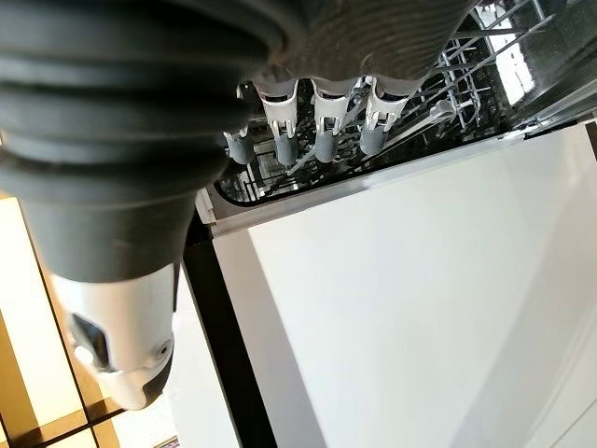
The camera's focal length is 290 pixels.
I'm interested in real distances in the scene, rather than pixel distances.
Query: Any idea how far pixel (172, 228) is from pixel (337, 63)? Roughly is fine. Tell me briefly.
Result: They're about 6 cm apart.
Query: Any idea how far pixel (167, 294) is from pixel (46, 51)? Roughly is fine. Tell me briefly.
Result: They're about 5 cm apart.
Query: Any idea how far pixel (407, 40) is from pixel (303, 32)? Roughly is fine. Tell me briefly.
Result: They're about 3 cm apart.
